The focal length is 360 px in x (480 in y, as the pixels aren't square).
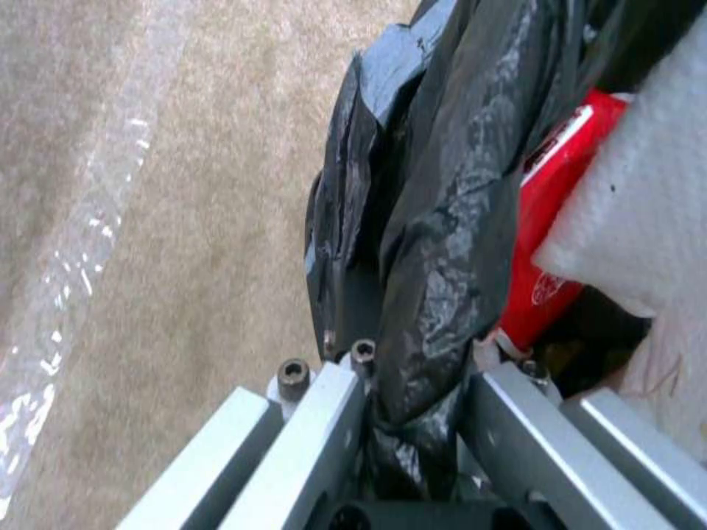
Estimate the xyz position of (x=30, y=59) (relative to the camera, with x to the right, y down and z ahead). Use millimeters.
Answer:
(-355, -171, 397)

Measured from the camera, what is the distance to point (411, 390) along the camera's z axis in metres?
0.081

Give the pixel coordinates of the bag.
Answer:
(434, 242)

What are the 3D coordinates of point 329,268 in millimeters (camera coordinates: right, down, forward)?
(-8, 1, 128)

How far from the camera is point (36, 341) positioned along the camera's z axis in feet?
1.093

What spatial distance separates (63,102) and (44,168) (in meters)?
0.063

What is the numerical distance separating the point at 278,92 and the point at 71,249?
10.75 inches

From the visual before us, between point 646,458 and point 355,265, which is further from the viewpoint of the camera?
point 355,265

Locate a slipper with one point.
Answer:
(648, 184)

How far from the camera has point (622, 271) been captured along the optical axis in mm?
120

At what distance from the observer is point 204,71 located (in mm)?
458

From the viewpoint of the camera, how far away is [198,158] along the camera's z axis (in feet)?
1.394

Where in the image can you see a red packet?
(538,218)

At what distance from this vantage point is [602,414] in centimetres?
7.7

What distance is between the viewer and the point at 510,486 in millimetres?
80

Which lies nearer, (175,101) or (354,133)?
(354,133)

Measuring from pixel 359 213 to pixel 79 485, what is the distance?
1.169 feet

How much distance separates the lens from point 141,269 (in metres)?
0.376

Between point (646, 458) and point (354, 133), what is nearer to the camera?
point (646, 458)

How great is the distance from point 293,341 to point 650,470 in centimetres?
36.0
